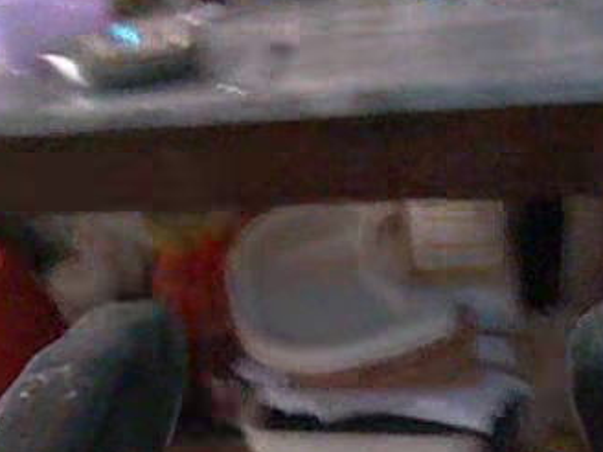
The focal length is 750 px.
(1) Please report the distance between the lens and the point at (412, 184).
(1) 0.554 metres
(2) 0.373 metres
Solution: 1
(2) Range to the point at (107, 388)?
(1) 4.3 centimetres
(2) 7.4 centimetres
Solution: 2
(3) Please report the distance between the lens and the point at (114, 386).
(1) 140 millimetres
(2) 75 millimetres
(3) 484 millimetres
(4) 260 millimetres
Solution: 2
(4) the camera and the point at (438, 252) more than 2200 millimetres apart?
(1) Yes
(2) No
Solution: 2
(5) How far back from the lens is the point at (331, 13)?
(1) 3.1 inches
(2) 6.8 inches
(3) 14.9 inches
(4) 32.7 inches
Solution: 4
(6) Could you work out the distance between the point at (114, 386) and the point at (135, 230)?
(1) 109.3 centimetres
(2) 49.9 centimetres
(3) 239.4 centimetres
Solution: 1
